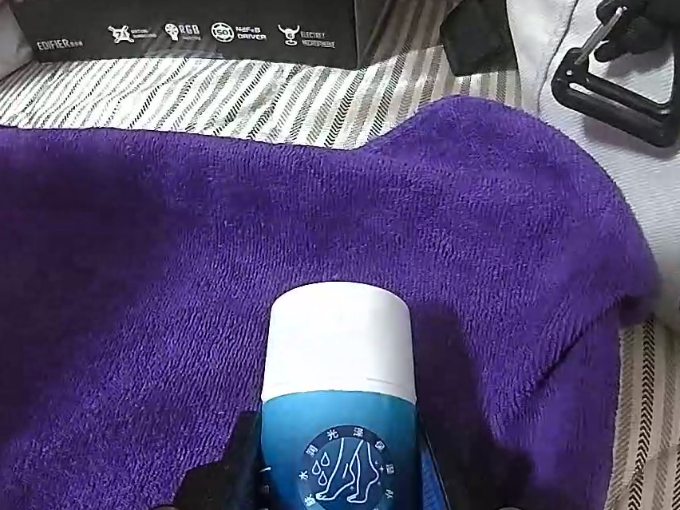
Input: If the white cap at pixel [335, 336] stays put, which way does the purple cloth at pixel [87, 357] go to reach it, right or left?
Output: right
Input: Is the 50 millimetres opening of the gripper too small for the white cap at pixel [335, 336]?
Output: no
